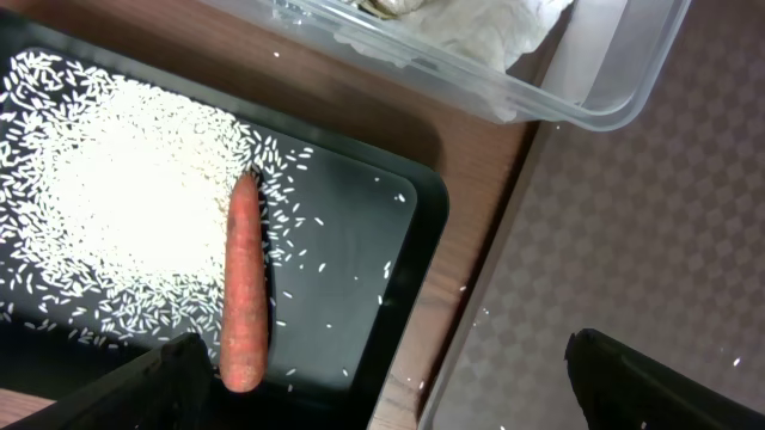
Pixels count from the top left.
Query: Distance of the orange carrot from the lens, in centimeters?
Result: 22.8
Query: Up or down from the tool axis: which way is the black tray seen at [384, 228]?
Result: down
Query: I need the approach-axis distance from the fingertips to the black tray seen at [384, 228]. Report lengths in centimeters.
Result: 15.4
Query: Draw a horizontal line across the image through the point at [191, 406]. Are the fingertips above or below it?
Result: above
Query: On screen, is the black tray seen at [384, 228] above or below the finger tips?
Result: above
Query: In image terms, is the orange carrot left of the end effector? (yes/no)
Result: yes
